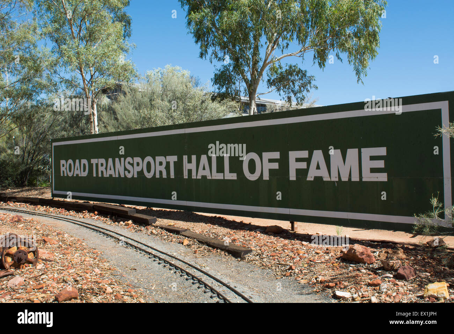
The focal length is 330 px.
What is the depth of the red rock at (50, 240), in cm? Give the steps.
Edge pixels: (42, 237), (58, 243)
True size ≈ 39.5 cm
Size in the image = √((58 − 42)² + (243 − 237)²) = 17 px
Distance = focal length × true size ÷ size in the image = 330 × 39.5 ÷ 17 = 766.8 cm
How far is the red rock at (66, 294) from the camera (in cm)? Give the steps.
Edge pixels: (55, 295), (77, 291)
True size ≈ 31.3 cm
Size in the image = √((77 − 55)² + (295 − 291)²) = 22 px
Distance = focal length × true size ÷ size in the image = 330 × 31.3 ÷ 22 = 469.5 cm
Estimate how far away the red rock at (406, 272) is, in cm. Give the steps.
Edge pixels: (396, 273), (416, 273)
True size ≈ 31.7 cm
Size in the image = 416 − 396 = 20 px
Distance = focal length × true size ÷ size in the image = 330 × 31.7 ÷ 20 = 523.0 cm
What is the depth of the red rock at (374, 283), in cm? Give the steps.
Edge pixels: (368, 284), (381, 282)
True size ≈ 21.6 cm
Size in the image = √((381 − 368)² + (284 − 282)²) = 13 px
Distance = focal length × true size ÷ size in the image = 330 × 21.6 ÷ 13 = 548.3 cm
